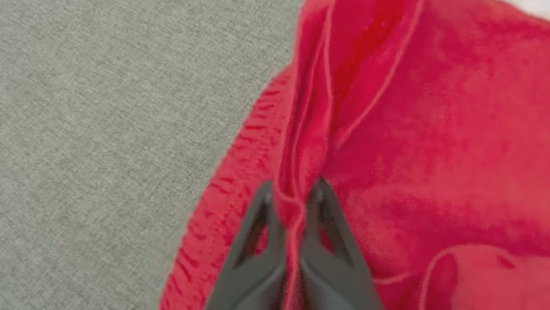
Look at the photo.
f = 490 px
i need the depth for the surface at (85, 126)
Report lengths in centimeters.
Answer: Around 21.5 centimeters.
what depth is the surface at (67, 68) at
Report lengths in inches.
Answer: Close to 9.3 inches.
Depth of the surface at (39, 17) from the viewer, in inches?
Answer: Somewhere near 10.2 inches.
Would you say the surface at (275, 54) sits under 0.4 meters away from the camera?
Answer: Yes.
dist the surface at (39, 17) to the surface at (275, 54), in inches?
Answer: Around 5.4 inches.
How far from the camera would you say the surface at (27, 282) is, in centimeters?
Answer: Roughly 18.8 centimeters from the viewpoint.
